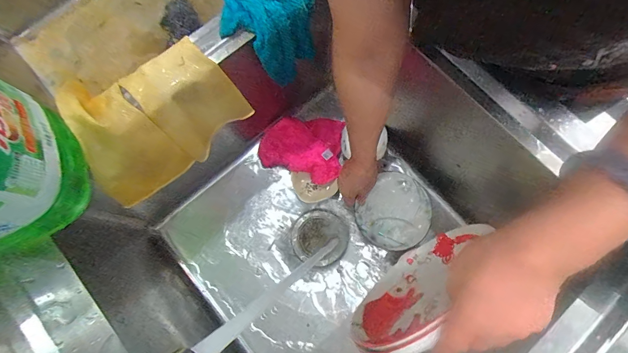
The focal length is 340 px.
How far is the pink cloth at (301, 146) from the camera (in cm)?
68.0
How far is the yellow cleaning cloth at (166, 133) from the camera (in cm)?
45.1
